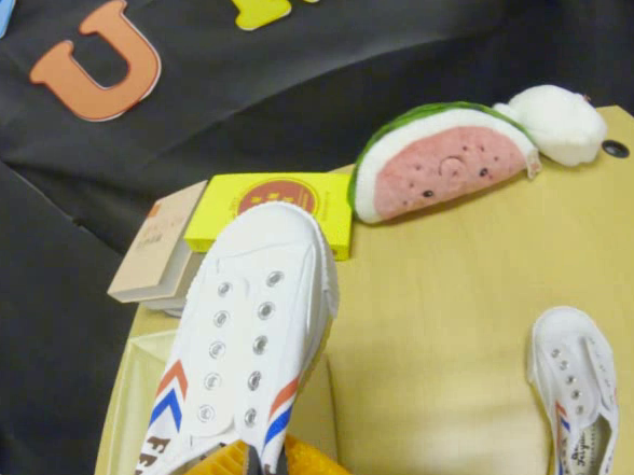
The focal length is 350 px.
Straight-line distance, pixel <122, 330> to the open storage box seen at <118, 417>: 72.7 centimetres.
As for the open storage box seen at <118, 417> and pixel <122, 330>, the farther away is pixel <122, 330>.
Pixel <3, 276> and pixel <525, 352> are 109.7 centimetres apart.
